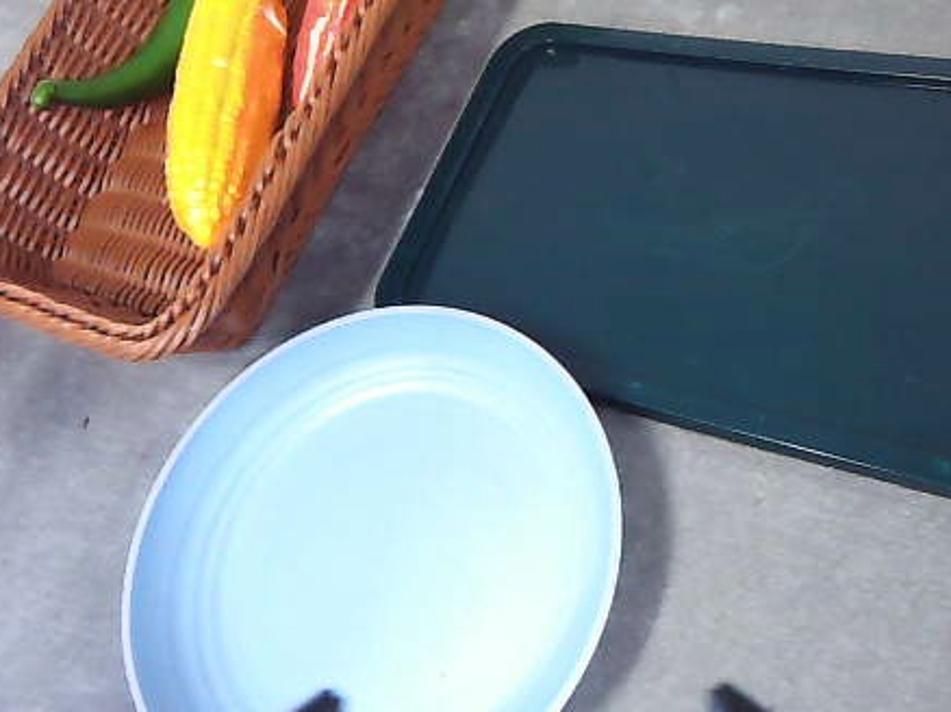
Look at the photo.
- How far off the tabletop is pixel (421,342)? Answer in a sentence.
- It's 1.8 centimeters up.
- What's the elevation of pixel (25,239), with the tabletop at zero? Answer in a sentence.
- It's 2.2 centimeters up.
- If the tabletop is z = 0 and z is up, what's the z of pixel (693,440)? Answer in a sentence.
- Its height is 0.0 centimeters.
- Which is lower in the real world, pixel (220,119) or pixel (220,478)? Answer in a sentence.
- It's pixel (220,478).
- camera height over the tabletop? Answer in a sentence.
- It's 31.7 centimeters up.
